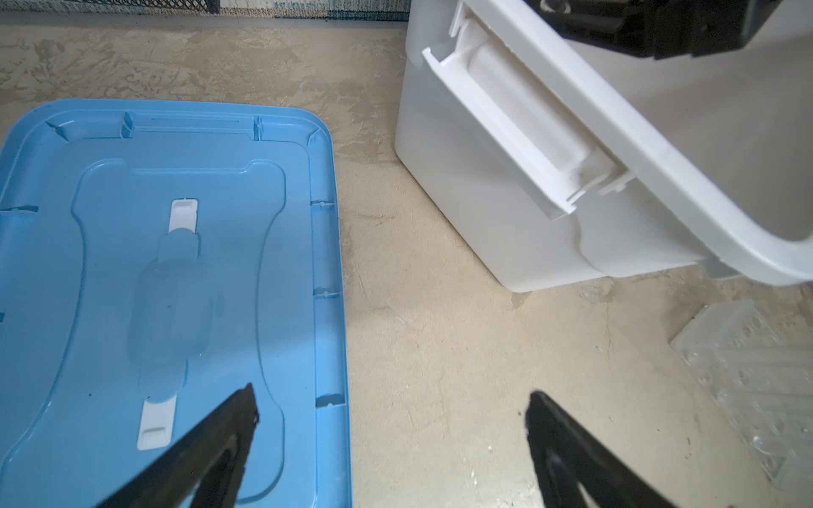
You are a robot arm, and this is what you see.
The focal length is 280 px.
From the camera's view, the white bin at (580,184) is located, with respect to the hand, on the right.
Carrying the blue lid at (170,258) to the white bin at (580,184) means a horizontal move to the right in the frame.
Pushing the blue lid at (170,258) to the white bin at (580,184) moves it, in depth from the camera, closer
